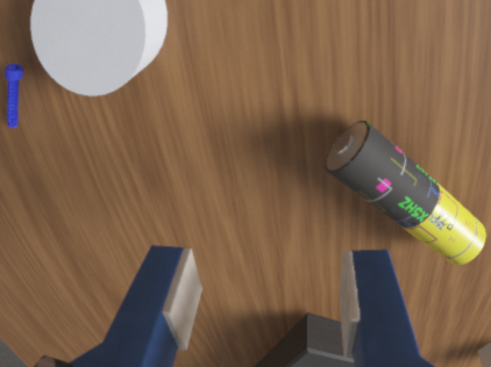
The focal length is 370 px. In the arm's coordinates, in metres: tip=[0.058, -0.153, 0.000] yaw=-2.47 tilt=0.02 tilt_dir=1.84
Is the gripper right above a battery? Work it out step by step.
Battery: at (404, 193)
Where the gripper would land: (279, 173)
Offset right in the picture ≈ 0.042 m
Offset up in the picture ≈ 0.006 m (measured parallel to the ground, though from here the point appears below the landing spot)
Picture right, in the arm's axes = (cos(yaw), sin(yaw)) = (cos(-2.47), sin(-2.47)) = (-0.783, -0.622)
Picture up, in the arm's axes = (-sin(yaw), cos(yaw)) = (0.622, -0.783)
Move = offset right · picture right + offset up · picture up = 0.042 · (-0.783, -0.622) + 0.006 · (0.622, -0.783) = (-0.029, -0.031) m
Target = tip + move = (0.058, -0.153) + (-0.029, -0.031) = (0.029, -0.184) m
Length of the move = √((-0.029)² + (-0.031)²) = 0.042 m
Lined up (within 0.02 m)? 0.042 ≥ 0.02, so no
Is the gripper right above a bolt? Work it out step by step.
Bolt: at (13, 105)
Where the gripper would land: (279, 173)
Offset right in the picture ≈ -0.108 m
Offset up in the picture ≈ 0.035 m
Picture right, in the arm's axes = (cos(yaw), sin(yaw)) = (cos(-2.47), sin(-2.47)) = (-0.783, -0.622)
Picture up, in the arm's axes = (-sin(yaw), cos(yaw)) = (0.622, -0.783)
Move = offset right · picture right + offset up · picture up = -0.108 · (-0.783, -0.622) + 0.035 · (0.622, -0.783) = (0.106, 0.040) m
Target = tip + move = (0.058, -0.153) + (0.106, 0.040) = (0.164, -0.113) m
Length of the move = √(0.106² + 0.040²) = 0.113 m
Lined up (within 0.02 m)? 0.113 ≥ 0.02, so no
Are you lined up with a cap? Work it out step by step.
Cap: at (98, 23)
Where the gripper would land: (279, 173)
Offset right in the picture ≈ -0.050 m
Offset up in the picture ≈ 0.063 m
Picture right, in the arm's axes = (cos(yaw), sin(yaw)) = (cos(-2.47), sin(-2.47)) = (-0.783, -0.622)
Picture up, in the arm's axes = (-sin(yaw), cos(yaw)) = (0.622, -0.783)
Move = offset right · picture right + offset up · picture up = -0.050 · (-0.783, -0.622) + 0.063 · (0.622, -0.783) = (0.078, -0.018) m
Target = tip + move = (0.058, -0.153) + (0.078, -0.018) = (0.136, -0.171) m
Length of the move = √(0.078² + (-0.018)²) = 0.080 m
Lined up (within 0.02 m)? 0.080 ≥ 0.02, so no
